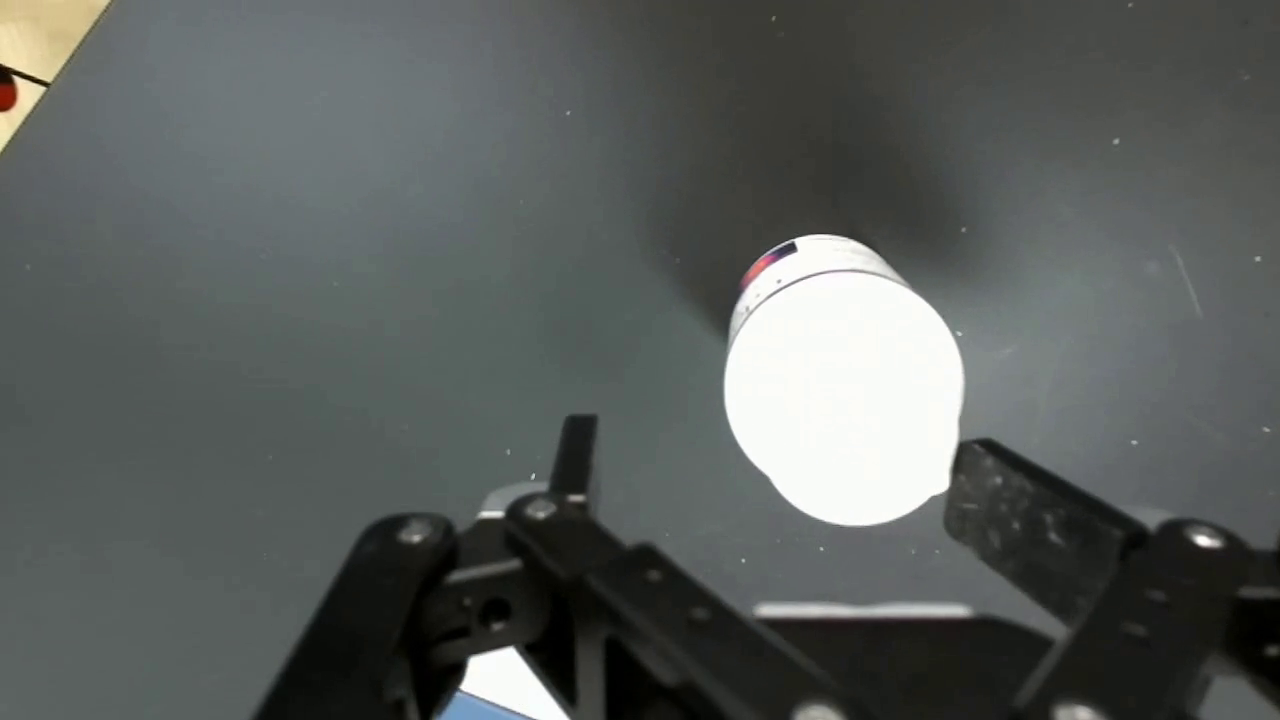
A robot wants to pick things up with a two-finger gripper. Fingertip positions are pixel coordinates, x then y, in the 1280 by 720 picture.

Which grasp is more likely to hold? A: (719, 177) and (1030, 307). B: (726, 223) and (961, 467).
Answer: B

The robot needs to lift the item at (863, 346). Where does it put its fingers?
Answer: [[694, 407], [971, 307]]

